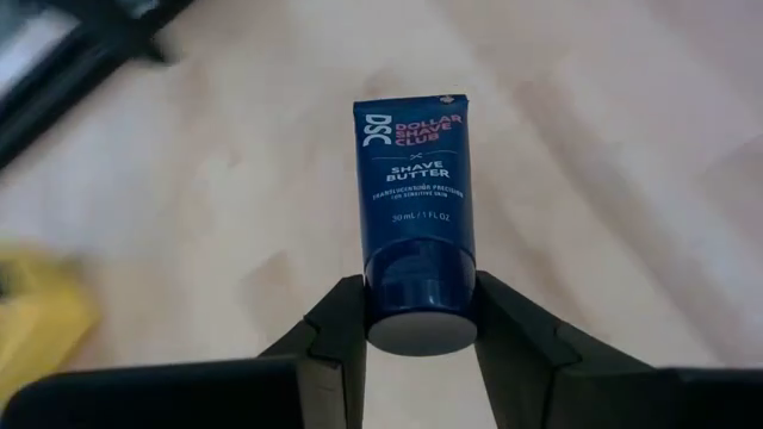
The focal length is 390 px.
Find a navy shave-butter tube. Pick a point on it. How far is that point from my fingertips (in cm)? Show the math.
Where the fingertips would meet: at (420, 285), depth ≈ 11.0 cm
Navy shave-butter tube: at (415, 204), depth ≈ 10.7 cm
Ahead = object depth − fingertip depth = 10.7 − 11.0 = -0.3 cm
Right of the fingertips ≈ -0.2 cm
Down from the fingertips ≈ -2.3 cm
Distance = √(ahead² + right² + down²) = √((-0.3)² + (-0.2)² + (-2.3)²) = 2.3 cm
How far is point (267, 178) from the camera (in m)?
0.293
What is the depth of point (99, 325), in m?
0.319
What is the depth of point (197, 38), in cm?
35.4
